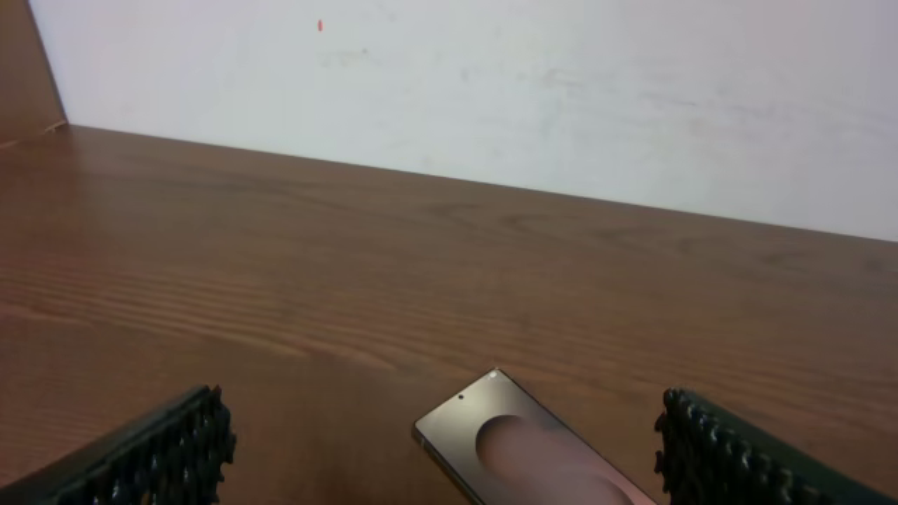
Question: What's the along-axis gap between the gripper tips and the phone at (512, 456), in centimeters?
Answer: 11.2 centimeters

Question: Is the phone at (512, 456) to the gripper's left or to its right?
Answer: right

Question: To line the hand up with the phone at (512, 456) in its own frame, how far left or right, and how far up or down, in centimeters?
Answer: right 3.5 centimeters, then down 14.8 centimeters

